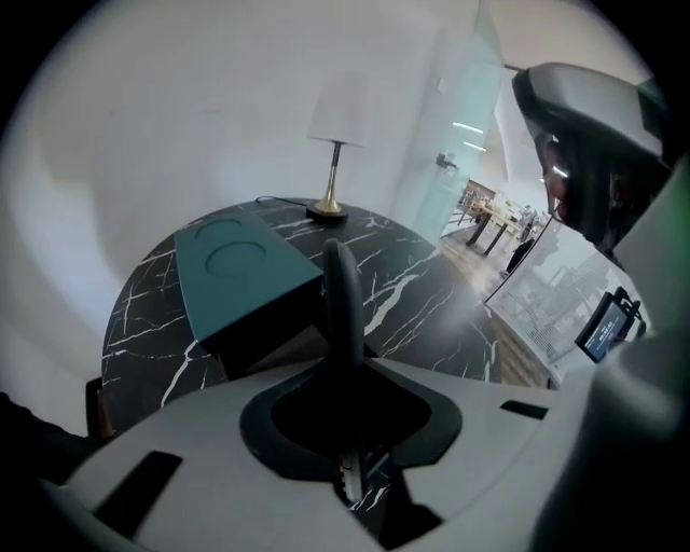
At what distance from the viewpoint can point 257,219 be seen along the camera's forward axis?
0.866 ft

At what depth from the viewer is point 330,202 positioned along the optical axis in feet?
1.493

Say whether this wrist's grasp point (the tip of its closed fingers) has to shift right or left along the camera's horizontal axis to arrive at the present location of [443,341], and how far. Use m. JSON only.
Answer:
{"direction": "right", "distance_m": 0.147}

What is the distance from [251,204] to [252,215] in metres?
0.266

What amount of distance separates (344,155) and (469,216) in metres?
4.025

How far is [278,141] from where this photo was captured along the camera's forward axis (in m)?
0.411

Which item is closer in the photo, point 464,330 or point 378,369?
point 378,369

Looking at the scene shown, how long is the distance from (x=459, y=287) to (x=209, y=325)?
1.471 ft

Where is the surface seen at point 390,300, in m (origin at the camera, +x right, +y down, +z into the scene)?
(0.078, 0.043, 0.270)

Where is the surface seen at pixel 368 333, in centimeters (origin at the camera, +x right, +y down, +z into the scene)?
(3.2, 8.2, 21.7)

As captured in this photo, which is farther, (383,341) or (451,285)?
(451,285)

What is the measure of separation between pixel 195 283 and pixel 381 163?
862mm

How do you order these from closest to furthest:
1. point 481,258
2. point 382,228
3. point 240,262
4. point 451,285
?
point 240,262 < point 451,285 < point 382,228 < point 481,258

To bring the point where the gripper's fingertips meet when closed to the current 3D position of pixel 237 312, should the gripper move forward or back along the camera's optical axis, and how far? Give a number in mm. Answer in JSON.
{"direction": "forward", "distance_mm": 24}

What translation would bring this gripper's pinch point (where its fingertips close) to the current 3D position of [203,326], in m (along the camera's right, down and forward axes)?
(-0.136, -0.007, 0.005)

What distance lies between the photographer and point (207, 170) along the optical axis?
1.119 ft

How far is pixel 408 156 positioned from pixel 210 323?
3.492ft

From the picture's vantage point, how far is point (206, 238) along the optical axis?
205mm

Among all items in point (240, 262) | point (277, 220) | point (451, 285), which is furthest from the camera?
point (277, 220)

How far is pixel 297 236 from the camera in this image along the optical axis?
367 mm

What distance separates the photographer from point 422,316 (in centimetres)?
25.5

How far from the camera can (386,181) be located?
31.28 inches

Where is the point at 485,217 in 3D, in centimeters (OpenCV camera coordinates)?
(224.1, -92.3, 204.4)

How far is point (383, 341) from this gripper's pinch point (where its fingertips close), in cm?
11.7

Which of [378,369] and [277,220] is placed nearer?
[378,369]

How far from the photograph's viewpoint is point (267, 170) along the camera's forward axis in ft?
1.497

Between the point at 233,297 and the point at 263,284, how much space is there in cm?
3.4
